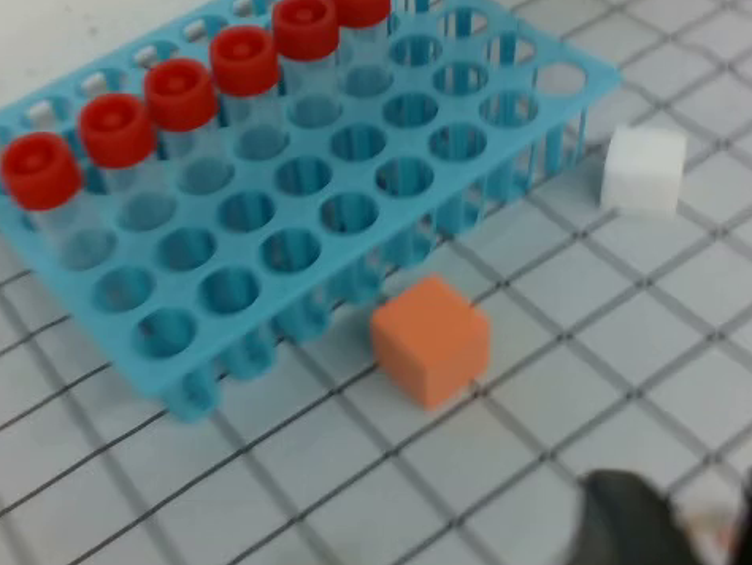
Split the photo with one vertical cut so the white cube at (644, 164) and the red cap at (306, 30) land in different parts: is the white cube at (644, 164) in the right or left part? -> Right.
Would a photo of the blue plastic rack at (246, 264) taken from the same distance as one of the white cube at (644, 164) show it smaller? -> No.
If y increases upward from the bottom of the image, is the y of the red cap at (306, 30) minus the y of the orange cube at (429, 335) negative or positive? -> Positive.
Scanning the photo from the right edge inward, does the red cap at (306, 30) show up later than the orange cube at (429, 335)? -> Yes.
Picture a shutter sliding up over the image from the bottom. Which gets covered first: the white cube at (644, 164) or the orange cube at (429, 335)? -> The orange cube.
Does nudging the orange cube at (429, 335) on its left side, as the camera sees it, move it closer or farther, relative to the white cube at (644, 164)? -> Closer.
